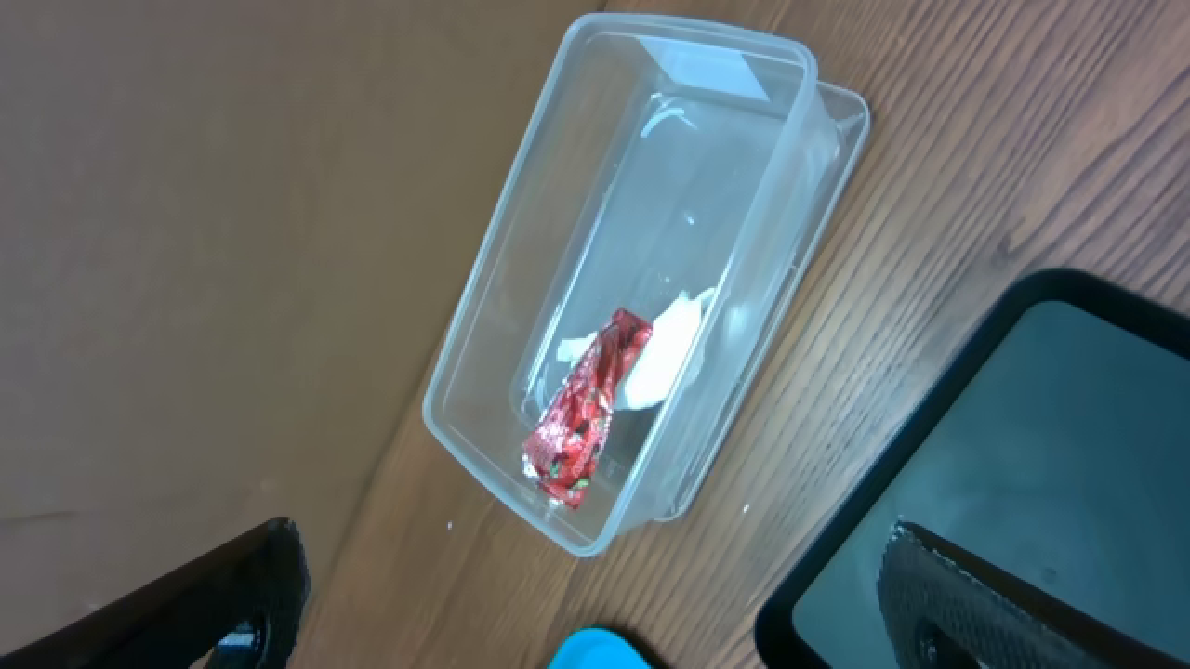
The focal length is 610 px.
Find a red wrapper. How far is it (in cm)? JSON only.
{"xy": [581, 419], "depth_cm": 41.1}
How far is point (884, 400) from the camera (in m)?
0.36
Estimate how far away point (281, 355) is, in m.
0.49
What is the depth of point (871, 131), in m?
0.38
